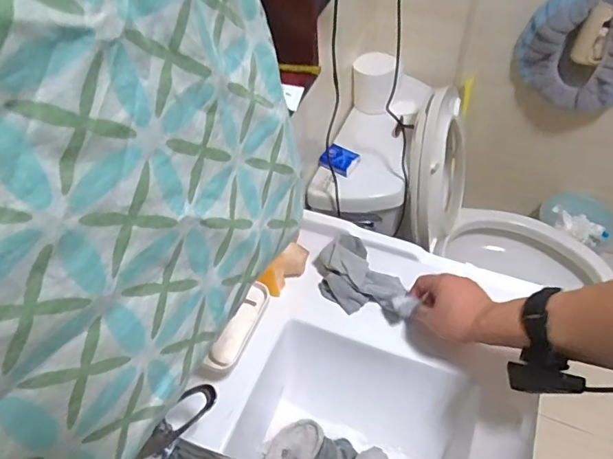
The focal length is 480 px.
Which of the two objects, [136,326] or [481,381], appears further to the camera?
[481,381]

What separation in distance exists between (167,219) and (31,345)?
7.4 centimetres

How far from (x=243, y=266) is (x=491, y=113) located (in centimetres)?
136.5

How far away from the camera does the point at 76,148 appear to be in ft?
0.560

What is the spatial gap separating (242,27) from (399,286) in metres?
0.540

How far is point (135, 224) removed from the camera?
0.208 metres

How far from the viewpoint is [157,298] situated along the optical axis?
0.238m

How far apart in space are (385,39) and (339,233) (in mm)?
797

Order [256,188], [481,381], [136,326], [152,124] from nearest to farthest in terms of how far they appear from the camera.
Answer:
[152,124] → [136,326] → [256,188] → [481,381]

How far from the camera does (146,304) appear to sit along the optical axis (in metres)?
0.232

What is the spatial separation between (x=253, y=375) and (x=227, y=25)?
21.86 inches

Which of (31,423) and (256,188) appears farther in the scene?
(256,188)

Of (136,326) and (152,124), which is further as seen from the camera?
(136,326)

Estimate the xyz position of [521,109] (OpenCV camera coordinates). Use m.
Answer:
(0.639, -0.357, 1.424)

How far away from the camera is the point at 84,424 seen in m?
0.216

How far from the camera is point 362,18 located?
1.266 meters

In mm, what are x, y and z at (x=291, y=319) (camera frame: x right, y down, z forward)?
(-23, 134, 716)

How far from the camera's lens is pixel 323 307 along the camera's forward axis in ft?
2.414

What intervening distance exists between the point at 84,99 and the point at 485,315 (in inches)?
20.01

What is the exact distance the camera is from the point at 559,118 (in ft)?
4.544

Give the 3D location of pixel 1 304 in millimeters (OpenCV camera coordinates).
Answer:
(-104, 26, 163)

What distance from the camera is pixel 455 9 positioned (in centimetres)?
128.4

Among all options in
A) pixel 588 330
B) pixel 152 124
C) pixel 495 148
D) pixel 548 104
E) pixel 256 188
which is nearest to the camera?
pixel 152 124
